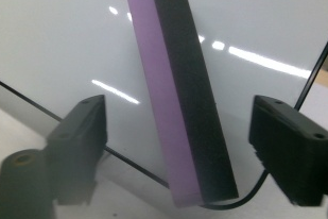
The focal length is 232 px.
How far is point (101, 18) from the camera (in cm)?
16.9
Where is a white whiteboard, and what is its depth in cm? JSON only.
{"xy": [39, 20], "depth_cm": 18.3}
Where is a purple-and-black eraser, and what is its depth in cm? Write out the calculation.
Pixel: (182, 96)
Endpoints: (150, 97), (210, 82)
Span in the image = sqrt((210 - 150)**2 + (97 - 82)**2) = 62 px
Real span ~ 2.6 cm
Distance from the camera = focal length * real span / span in the image = 232 * 2.6 / 62 = 9.7 cm
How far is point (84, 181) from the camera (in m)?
0.074
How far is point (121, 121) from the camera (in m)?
0.157
